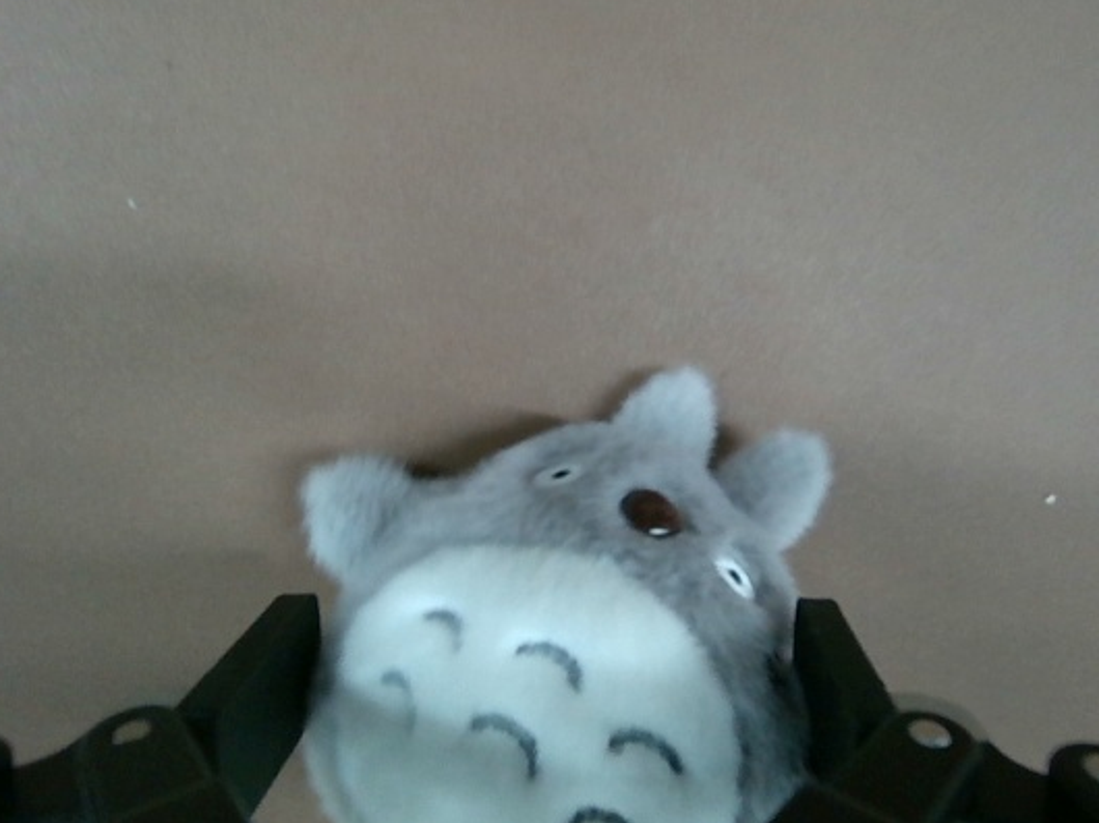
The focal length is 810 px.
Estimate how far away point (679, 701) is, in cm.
11.9
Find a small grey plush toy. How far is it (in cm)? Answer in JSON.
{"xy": [556, 654], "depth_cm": 12.1}
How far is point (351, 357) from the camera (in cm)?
16.8
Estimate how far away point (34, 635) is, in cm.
15.8
